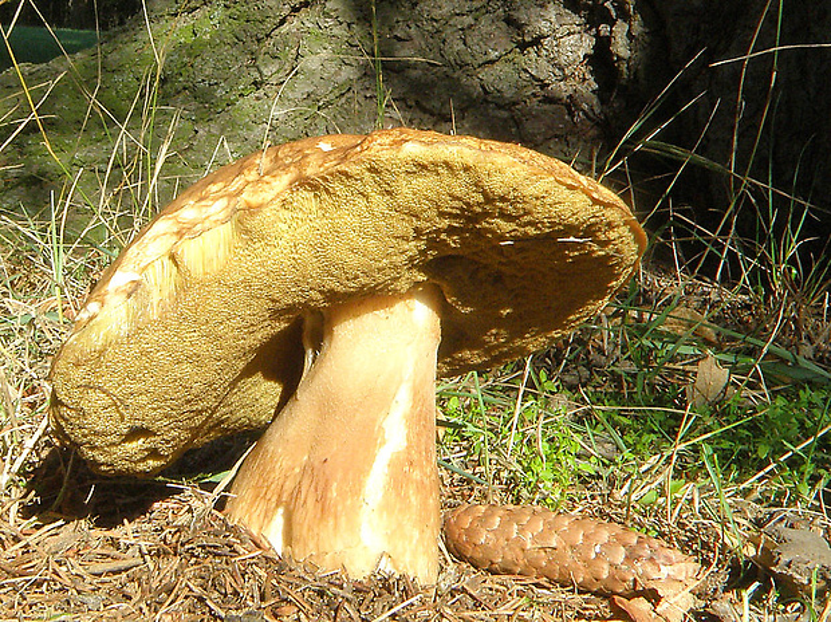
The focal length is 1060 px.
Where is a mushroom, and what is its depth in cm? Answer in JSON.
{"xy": [337, 326], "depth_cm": 46.4}
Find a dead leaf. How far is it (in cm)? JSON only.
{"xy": [708, 384], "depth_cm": 58.7}
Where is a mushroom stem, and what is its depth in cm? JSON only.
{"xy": [354, 447], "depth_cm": 45.4}
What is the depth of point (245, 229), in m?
0.367
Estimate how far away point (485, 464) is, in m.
0.543
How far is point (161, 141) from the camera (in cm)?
68.1
